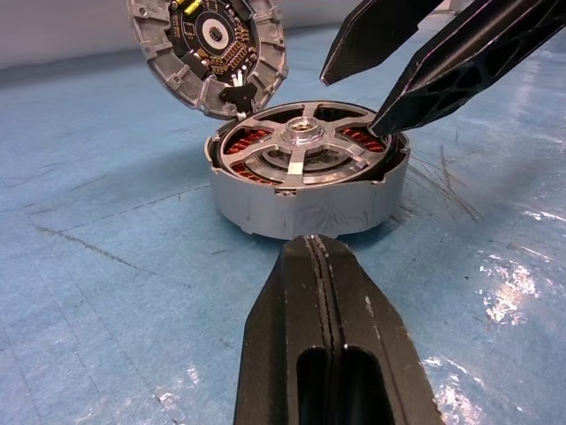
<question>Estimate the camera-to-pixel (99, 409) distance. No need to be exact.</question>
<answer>96mm.</answer>
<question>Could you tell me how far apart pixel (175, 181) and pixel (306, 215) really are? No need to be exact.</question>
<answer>101mm.</answer>
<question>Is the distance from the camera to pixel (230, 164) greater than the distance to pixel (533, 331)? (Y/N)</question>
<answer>Y.</answer>
